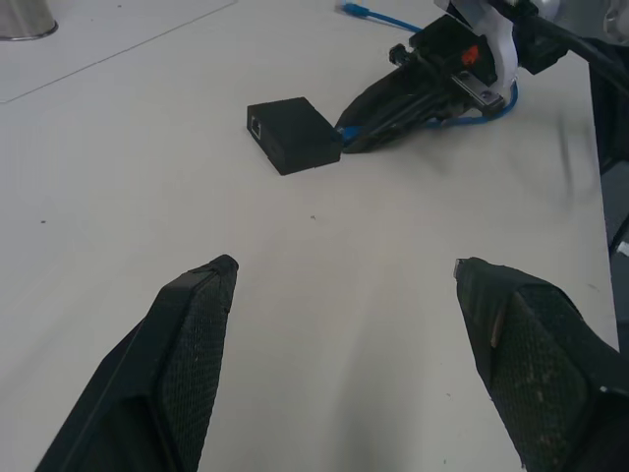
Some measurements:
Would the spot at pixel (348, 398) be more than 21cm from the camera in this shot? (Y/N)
N.
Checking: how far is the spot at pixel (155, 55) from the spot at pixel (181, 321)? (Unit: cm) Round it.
~33cm
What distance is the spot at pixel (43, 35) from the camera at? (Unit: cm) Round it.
33cm.
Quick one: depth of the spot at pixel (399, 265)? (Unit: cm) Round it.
20cm from the camera.
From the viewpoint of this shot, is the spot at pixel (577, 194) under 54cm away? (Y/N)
Y.
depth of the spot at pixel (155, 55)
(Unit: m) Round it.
That's 0.33m.
